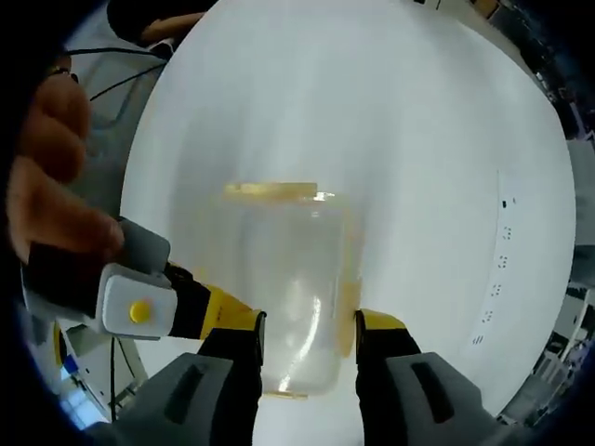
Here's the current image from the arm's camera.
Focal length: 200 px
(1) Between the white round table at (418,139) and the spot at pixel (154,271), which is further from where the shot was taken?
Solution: white round table at (418,139)
